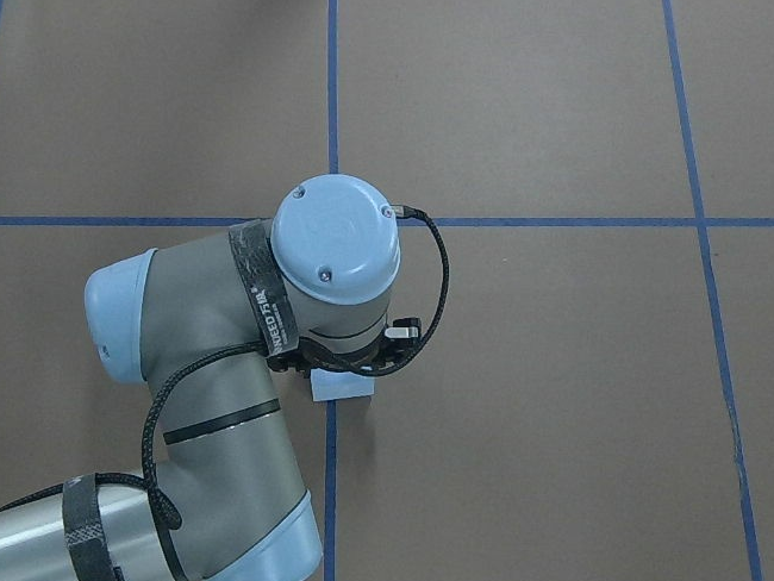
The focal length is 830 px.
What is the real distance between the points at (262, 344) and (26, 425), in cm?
41.3
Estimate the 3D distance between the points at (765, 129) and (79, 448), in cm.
81.9
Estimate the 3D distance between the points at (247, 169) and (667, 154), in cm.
47.1
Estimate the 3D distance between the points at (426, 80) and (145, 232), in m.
0.368
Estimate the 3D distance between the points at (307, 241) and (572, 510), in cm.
45.0
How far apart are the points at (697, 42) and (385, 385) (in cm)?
56.6
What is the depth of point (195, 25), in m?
0.988
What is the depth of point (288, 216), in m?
0.488
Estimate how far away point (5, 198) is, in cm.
90.1
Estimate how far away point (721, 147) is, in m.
0.936
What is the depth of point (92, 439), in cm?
81.4
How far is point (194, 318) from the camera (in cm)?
49.4
